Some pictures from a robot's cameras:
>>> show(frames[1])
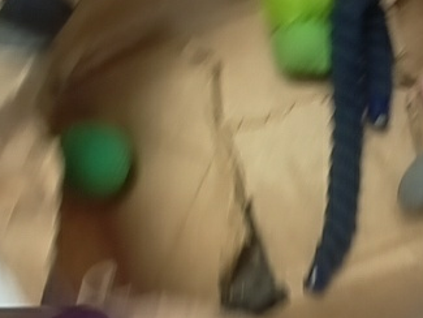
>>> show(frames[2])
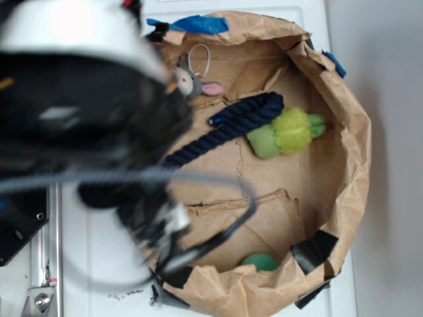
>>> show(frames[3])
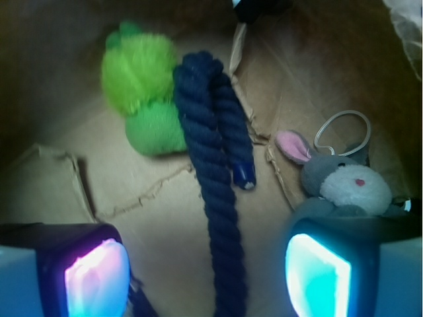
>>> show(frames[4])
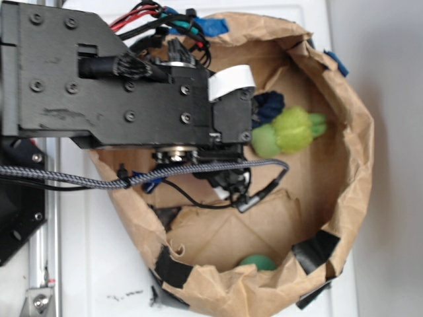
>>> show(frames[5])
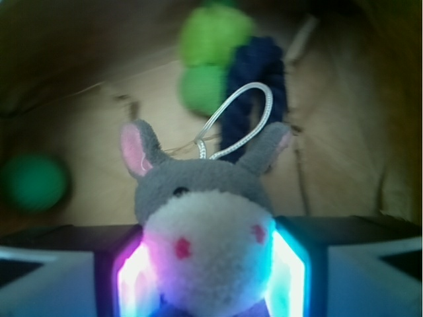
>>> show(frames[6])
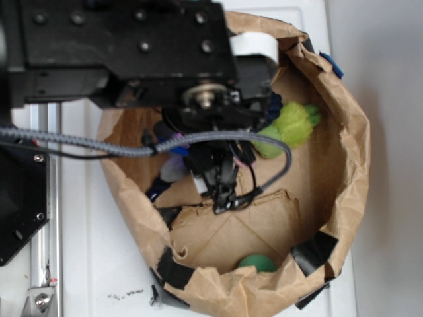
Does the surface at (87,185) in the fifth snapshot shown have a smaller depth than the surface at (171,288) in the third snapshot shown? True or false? False.
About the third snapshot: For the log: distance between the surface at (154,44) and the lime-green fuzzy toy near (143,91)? 2.3 cm.
